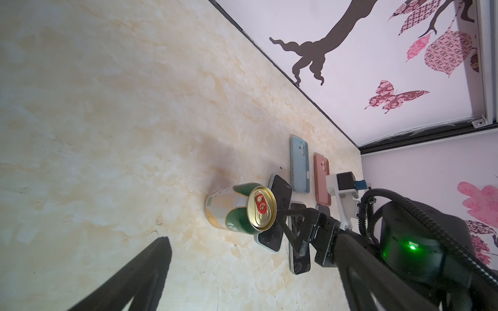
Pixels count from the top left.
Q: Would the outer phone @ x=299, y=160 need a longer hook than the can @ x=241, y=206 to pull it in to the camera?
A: yes
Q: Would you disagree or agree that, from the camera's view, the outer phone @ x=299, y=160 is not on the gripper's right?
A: disagree
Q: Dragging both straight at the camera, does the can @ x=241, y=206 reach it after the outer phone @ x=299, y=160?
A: no
